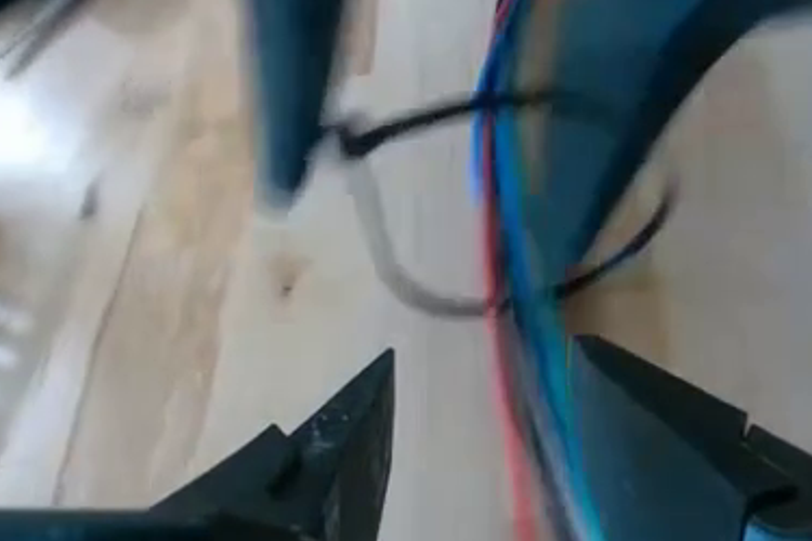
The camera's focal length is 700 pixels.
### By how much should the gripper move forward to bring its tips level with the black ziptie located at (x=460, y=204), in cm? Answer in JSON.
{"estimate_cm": 11.3}

